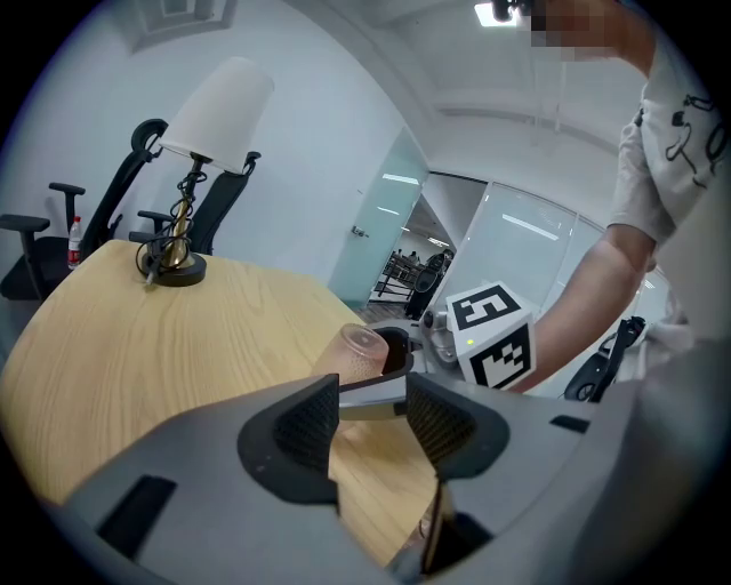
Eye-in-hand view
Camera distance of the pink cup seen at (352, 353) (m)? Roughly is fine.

0.15 metres

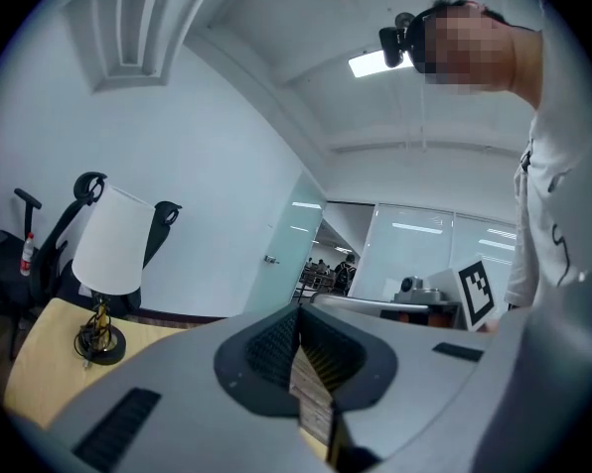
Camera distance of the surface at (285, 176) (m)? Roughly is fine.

1.92 metres

